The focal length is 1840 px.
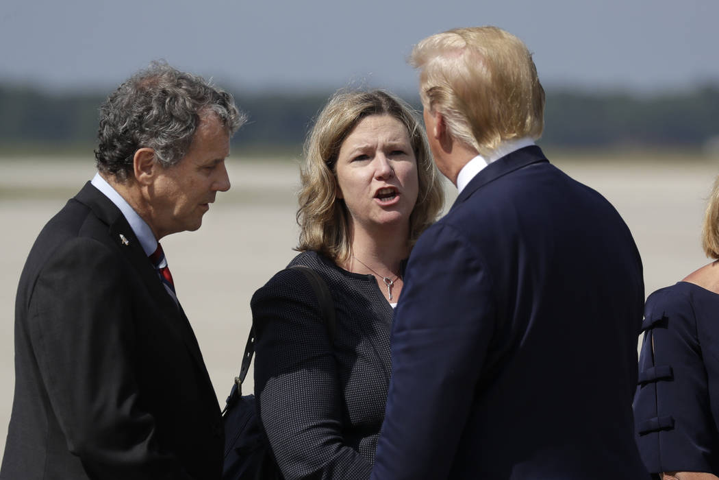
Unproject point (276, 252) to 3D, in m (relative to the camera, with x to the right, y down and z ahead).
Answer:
(-1.74, 0.27, 38.41)

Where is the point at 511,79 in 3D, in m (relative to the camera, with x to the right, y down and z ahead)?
(0.40, -0.42, 4.83)

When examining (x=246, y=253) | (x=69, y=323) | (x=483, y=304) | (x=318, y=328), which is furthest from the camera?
(x=246, y=253)

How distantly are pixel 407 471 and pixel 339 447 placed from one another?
52.5 inches

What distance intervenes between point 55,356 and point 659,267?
29.0m

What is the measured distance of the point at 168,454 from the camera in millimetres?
5570

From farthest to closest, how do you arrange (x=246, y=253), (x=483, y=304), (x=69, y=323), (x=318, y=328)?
(x=246, y=253), (x=318, y=328), (x=69, y=323), (x=483, y=304)

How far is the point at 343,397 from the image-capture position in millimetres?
6324

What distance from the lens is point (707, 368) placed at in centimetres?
659

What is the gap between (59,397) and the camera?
5.36 meters

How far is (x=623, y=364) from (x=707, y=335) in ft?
5.61

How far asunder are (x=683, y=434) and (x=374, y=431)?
110 centimetres

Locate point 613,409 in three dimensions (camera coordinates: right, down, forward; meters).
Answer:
(0.68, 0.45, 4.90)

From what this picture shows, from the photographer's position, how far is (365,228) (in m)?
7.38

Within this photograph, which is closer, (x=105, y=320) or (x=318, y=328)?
(x=105, y=320)

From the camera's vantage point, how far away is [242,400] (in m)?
6.93

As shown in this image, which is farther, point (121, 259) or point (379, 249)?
point (379, 249)

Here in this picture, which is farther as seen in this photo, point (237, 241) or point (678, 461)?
point (237, 241)

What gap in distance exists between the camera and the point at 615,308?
489 centimetres

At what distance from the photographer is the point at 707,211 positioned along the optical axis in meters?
7.02

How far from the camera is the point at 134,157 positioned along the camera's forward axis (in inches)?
240

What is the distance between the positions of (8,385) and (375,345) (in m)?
12.6

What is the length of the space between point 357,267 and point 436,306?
2730 millimetres
